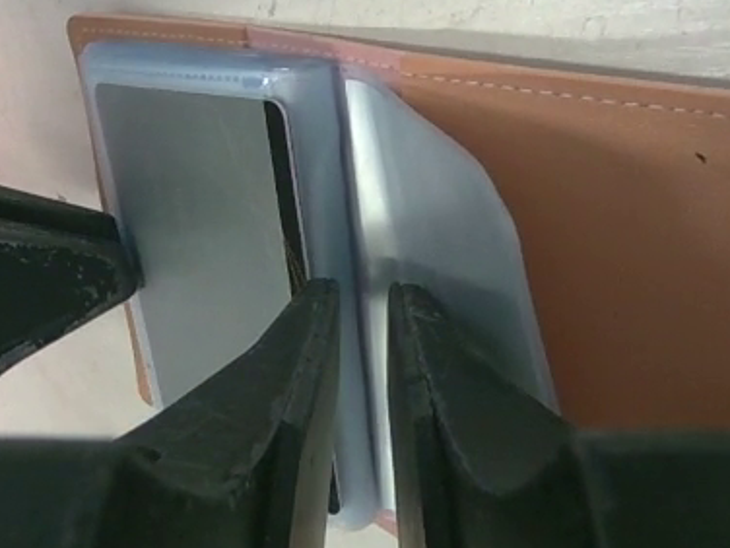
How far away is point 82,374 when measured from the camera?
282 millimetres

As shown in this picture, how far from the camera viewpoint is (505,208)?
12.8 centimetres

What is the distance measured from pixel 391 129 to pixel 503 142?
21mm

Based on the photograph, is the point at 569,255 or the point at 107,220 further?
the point at 107,220

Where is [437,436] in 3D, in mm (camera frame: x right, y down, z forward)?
(7, 16, 84)

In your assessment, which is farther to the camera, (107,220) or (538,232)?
(107,220)

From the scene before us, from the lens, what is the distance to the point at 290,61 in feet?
0.472

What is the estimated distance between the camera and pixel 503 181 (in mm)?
127

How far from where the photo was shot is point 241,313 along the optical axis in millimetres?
170

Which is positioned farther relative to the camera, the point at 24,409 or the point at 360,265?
the point at 24,409

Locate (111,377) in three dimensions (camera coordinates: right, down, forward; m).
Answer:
(-0.078, 0.032, 0.267)

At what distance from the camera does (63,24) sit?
205 millimetres

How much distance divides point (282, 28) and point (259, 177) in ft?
0.091

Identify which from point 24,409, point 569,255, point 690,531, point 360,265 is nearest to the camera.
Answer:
point 690,531

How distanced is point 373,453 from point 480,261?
0.188 ft

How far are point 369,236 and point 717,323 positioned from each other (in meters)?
0.061

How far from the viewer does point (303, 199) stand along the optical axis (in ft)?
0.477

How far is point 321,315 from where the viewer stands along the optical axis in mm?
126

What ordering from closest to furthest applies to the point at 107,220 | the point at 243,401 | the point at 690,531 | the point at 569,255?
the point at 690,531 < the point at 243,401 < the point at 569,255 < the point at 107,220

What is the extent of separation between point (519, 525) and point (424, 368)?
56mm

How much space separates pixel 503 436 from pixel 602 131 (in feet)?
0.161

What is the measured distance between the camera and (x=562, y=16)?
11.1cm

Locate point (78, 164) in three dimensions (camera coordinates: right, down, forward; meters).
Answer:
(-0.077, -0.030, 0.228)
